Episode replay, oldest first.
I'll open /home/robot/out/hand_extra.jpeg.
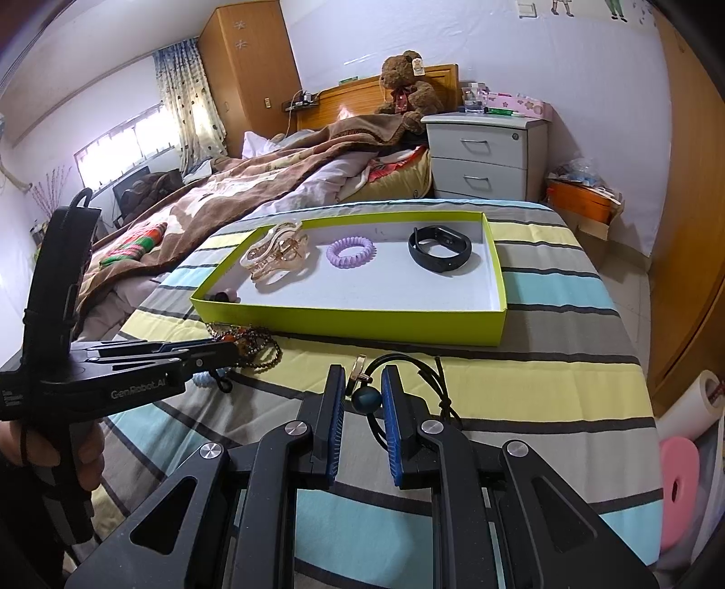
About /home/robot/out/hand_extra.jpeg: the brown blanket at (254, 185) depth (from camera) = 37.6 inches.
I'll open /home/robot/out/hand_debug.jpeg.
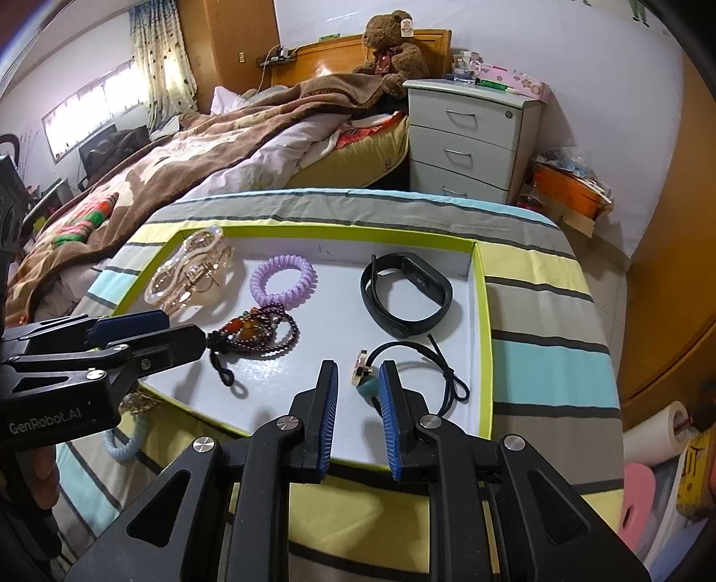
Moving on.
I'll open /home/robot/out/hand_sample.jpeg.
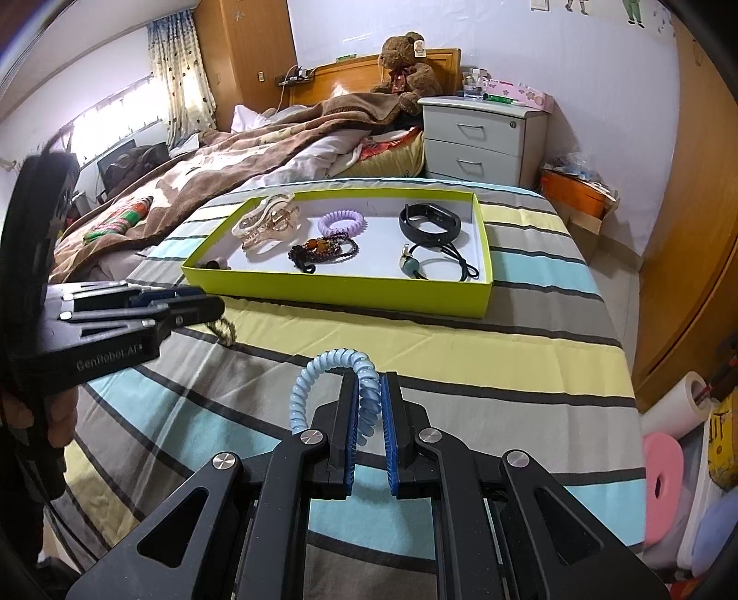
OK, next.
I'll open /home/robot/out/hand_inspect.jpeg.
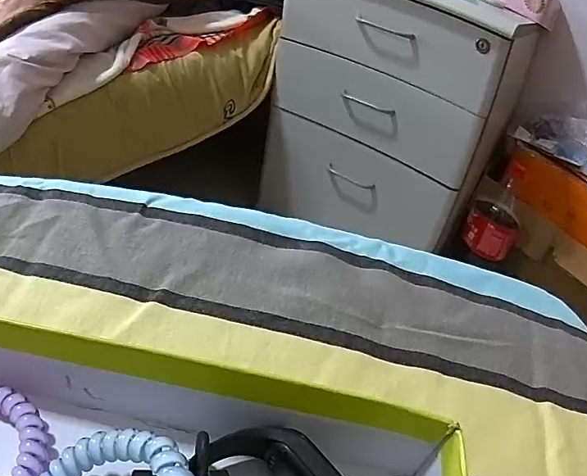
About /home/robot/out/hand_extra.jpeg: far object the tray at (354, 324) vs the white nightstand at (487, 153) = The white nightstand.
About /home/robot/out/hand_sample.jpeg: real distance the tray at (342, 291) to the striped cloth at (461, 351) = 3.6 inches.
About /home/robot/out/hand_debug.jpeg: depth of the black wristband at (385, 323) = 6.6 inches.
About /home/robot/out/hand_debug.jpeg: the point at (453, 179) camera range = 32.8 inches.
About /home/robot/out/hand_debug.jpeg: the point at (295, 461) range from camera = 2.5 inches.
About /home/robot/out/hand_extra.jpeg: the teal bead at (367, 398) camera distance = 4.3 inches.
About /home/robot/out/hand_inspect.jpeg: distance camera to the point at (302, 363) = 7.1 inches.
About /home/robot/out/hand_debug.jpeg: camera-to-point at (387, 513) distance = 4.1 inches.
